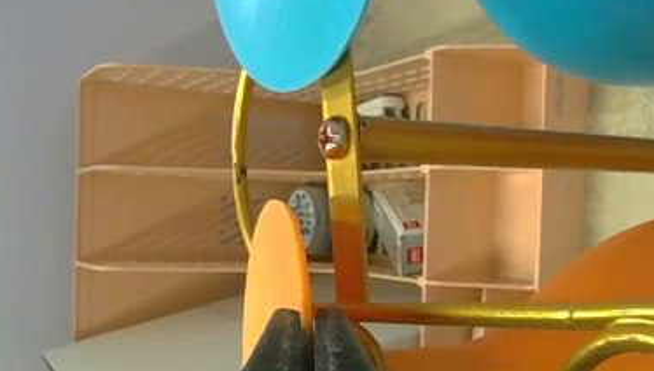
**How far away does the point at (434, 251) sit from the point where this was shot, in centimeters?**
~53 cm

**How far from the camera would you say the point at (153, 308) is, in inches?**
~27 in

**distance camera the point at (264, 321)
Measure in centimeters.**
~17 cm

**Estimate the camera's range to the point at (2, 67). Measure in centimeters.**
~68 cm

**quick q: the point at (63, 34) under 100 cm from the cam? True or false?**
true

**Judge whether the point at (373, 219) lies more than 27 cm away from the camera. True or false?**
true

